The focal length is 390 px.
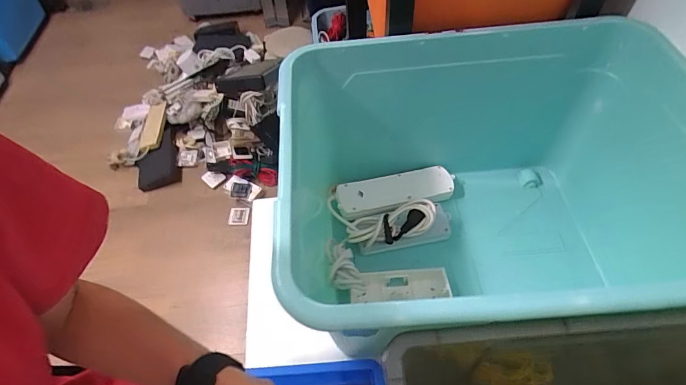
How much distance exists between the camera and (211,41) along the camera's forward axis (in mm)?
2226

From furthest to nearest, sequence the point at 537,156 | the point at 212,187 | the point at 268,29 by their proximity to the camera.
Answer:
the point at 268,29
the point at 212,187
the point at 537,156

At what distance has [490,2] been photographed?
0.731 meters

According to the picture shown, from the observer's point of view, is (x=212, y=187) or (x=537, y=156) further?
(x=212, y=187)

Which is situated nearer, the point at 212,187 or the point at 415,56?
the point at 415,56

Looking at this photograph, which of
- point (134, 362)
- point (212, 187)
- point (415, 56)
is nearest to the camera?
point (134, 362)

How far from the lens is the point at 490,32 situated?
0.621 m

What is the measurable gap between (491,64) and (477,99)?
0.258ft

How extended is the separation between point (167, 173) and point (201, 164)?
0.560 feet

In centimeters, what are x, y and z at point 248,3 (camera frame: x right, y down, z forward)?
(-62.4, -124.8, 254.6)

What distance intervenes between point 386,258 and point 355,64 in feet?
1.220

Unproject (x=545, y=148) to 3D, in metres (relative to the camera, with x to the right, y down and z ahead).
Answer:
(0.420, -0.093, 0.809)

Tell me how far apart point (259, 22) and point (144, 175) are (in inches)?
52.71

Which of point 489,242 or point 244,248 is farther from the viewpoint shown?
point 244,248

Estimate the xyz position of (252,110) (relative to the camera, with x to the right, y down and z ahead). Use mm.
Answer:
(-403, -367, 1731)

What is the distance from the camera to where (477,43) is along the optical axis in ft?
2.056

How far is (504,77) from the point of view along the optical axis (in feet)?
2.259

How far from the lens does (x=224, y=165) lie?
1803mm

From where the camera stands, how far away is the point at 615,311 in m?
0.370

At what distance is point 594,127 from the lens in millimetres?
745

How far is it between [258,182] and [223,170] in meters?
0.184

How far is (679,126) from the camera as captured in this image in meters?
0.679

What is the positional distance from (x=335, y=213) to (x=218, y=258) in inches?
40.61
